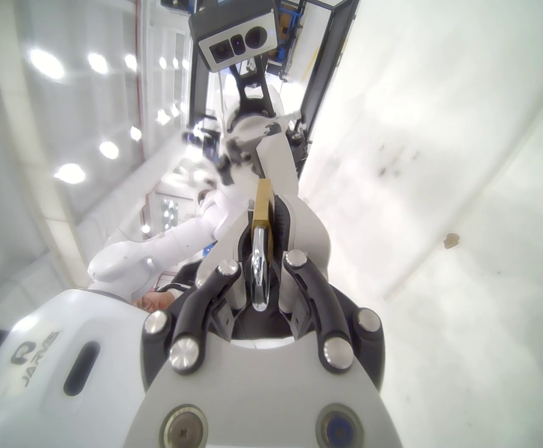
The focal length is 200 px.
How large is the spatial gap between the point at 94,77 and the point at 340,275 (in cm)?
496.9

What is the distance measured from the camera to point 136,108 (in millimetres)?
4259

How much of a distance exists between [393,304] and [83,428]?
39.2 centimetres

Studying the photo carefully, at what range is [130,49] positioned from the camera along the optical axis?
12.169ft

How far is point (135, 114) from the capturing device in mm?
4295

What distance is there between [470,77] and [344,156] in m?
0.21

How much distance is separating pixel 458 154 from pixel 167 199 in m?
5.96

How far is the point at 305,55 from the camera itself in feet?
8.48

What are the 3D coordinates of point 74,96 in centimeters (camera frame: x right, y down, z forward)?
(-310.4, -197.9, 308.8)

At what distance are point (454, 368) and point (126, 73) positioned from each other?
5515 millimetres

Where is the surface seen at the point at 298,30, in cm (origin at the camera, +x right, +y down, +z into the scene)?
(49.0, -272.8, 282.3)

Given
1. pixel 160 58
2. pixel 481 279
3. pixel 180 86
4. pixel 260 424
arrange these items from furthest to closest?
1. pixel 180 86
2. pixel 160 58
3. pixel 481 279
4. pixel 260 424

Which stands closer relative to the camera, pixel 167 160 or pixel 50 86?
pixel 50 86

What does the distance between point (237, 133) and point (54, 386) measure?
37.7 centimetres

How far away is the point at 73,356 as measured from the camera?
0.26 m

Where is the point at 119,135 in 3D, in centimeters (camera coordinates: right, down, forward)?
(-299.0, -170.5, 408.9)

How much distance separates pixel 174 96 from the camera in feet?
15.68

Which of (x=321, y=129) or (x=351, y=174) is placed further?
(x=321, y=129)

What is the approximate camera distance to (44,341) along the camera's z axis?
25.2 cm

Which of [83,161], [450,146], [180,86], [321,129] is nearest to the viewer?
[450,146]

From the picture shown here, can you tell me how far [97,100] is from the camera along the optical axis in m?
3.46

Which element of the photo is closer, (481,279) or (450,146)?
(481,279)

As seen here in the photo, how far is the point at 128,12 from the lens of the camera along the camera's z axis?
11.157ft
